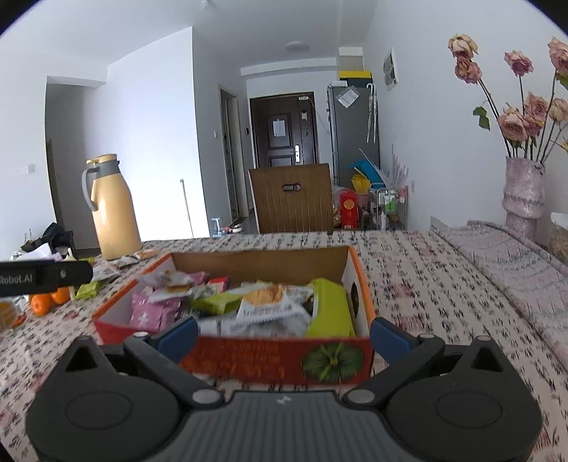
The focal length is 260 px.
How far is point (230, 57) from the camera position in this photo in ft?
10.498

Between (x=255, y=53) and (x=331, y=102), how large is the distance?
1.751 meters

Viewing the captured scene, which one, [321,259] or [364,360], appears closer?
[364,360]

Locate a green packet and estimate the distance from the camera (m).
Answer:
(330, 309), 0.276 m

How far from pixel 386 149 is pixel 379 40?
118.8 centimetres

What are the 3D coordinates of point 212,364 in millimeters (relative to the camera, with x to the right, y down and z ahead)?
(-72, 108, 244)

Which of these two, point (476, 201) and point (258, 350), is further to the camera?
point (476, 201)

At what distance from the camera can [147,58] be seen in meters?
2.167

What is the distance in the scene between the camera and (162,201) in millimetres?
2835

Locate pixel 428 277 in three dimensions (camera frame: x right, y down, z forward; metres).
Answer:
(0.260, 0.037, 0.428)

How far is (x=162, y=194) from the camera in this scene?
2799 mm

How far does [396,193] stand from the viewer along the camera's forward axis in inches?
75.25

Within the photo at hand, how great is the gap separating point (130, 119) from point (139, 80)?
1.641 feet

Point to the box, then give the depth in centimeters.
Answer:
(362, 284), 29.2 centimeters

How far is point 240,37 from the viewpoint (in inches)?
99.62

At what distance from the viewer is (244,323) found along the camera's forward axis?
25.1 centimetres

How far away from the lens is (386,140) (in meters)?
2.344

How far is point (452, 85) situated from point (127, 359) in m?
1.428

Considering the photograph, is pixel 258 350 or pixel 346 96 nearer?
pixel 258 350
